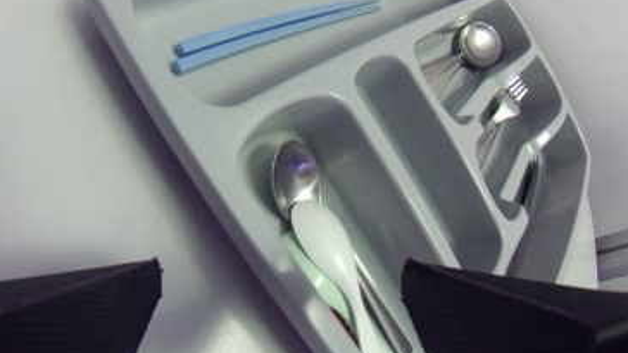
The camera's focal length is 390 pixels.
line length the pale green-handled utensil at pixel (345, 267) to the surface at (459, 162): 80 millimetres
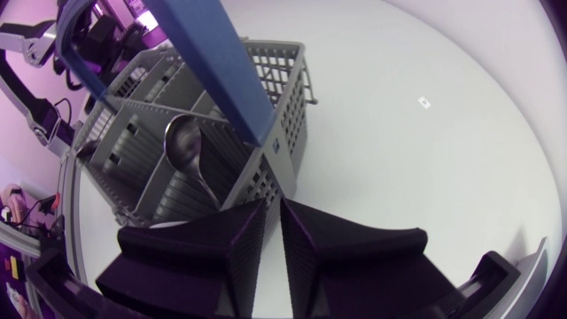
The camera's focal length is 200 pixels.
line length the surface at (311, 206) to the surface at (302, 15): 401 millimetres
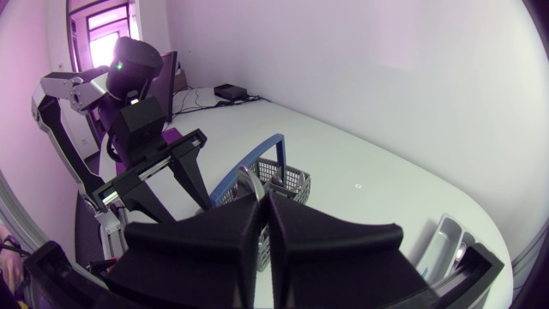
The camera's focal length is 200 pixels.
line length the basket at pixel (292, 179) to the surface at (260, 158): 95 millimetres
